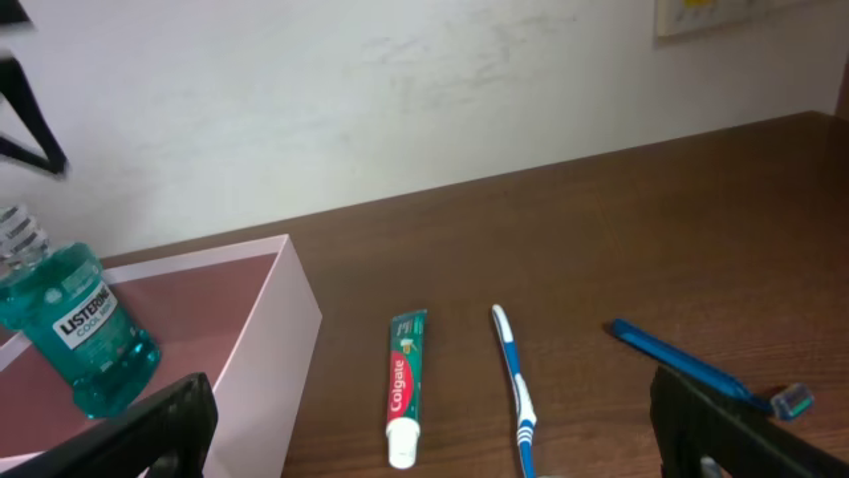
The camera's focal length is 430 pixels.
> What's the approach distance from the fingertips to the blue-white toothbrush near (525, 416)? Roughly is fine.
0.12 m.
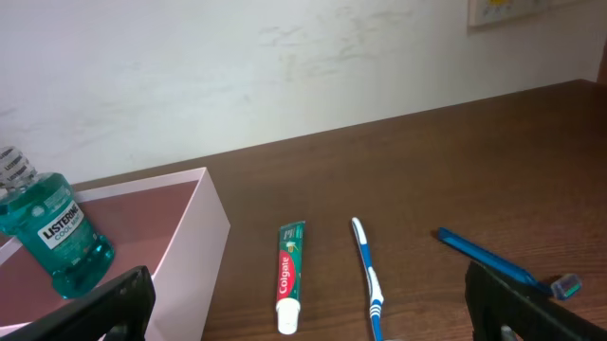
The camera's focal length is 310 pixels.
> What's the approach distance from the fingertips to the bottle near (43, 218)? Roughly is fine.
0.19 m.
